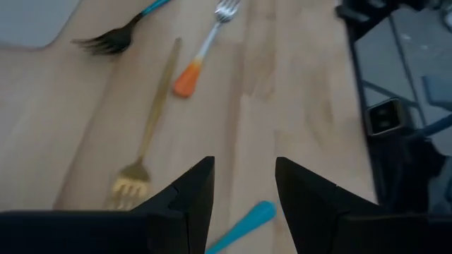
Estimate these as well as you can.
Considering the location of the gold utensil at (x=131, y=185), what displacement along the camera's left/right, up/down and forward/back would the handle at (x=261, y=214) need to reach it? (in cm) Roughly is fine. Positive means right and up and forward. [-11, 4, -3]
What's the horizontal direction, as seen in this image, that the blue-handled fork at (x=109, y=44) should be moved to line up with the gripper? right
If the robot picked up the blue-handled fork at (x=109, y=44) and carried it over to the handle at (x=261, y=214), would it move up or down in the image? down
